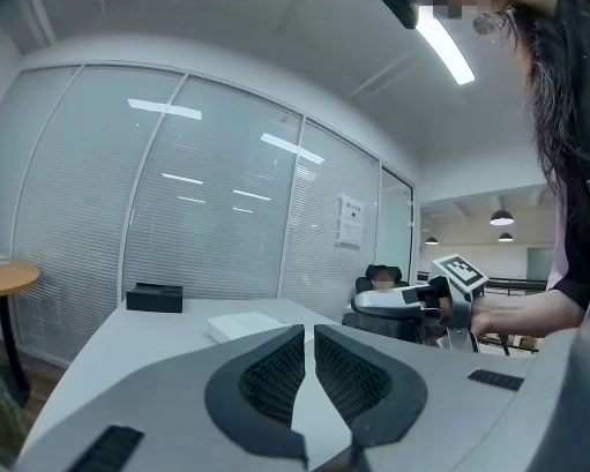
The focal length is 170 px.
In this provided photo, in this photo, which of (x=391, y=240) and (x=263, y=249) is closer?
(x=263, y=249)

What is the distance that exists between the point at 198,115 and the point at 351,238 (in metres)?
1.592

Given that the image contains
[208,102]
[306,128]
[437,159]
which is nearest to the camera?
[208,102]

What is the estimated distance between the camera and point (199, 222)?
1.017 meters

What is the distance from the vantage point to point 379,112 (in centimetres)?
190.6

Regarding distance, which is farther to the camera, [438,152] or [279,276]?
[438,152]

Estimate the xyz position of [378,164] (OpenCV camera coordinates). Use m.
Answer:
(0.960, -0.846, 1.834)

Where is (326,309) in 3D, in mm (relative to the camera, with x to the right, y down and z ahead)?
(267, 644, 1424)

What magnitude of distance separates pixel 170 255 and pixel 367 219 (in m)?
1.705

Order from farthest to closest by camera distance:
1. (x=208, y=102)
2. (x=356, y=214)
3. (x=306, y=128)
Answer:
(x=356, y=214) → (x=306, y=128) → (x=208, y=102)

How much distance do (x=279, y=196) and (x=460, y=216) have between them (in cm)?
558.8

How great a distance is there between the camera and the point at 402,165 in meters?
2.089

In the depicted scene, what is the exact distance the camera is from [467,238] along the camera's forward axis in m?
3.653

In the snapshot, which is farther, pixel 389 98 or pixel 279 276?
pixel 389 98

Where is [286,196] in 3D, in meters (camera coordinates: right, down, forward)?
(-0.062, -0.296, 1.296)

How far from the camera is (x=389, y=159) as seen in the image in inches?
76.80

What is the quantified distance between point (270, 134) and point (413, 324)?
145.2 centimetres

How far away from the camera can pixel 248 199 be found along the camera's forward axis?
1166mm

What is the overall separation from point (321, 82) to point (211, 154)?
143.0 cm

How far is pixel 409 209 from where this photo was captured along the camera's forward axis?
2197 mm

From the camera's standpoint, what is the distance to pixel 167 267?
0.916 metres

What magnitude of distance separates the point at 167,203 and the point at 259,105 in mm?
1011

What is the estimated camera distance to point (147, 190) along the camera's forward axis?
872 millimetres
